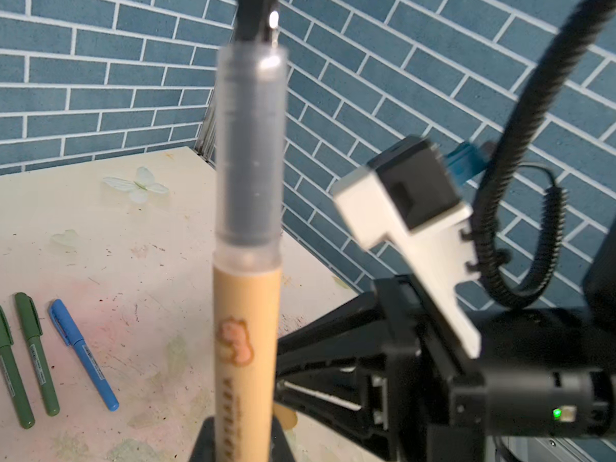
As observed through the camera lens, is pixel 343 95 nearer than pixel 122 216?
No

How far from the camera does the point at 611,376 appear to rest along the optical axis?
6.39 inches

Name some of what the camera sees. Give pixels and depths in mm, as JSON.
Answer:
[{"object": "golden-brown pen", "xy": [246, 331], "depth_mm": 56}]

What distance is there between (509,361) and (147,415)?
1.081 feet

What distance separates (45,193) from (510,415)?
0.58m

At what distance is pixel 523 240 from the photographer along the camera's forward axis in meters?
0.64

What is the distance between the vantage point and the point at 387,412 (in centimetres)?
16.3

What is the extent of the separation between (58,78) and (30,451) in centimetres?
44.8

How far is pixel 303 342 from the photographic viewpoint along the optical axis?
0.19 meters

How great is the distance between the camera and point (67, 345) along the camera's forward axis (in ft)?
1.09

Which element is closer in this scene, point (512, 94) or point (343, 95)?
point (512, 94)

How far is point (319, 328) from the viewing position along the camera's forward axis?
0.20m

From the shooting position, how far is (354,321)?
194 millimetres

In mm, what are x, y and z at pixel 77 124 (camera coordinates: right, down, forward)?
(-385, -166, 506)

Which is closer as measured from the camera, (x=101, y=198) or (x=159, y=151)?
(x=101, y=198)

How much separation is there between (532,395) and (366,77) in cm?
59.3

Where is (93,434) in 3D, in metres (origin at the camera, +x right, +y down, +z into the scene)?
(-0.206, 0.183, 0.295)

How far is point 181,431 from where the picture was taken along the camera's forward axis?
34.4 cm
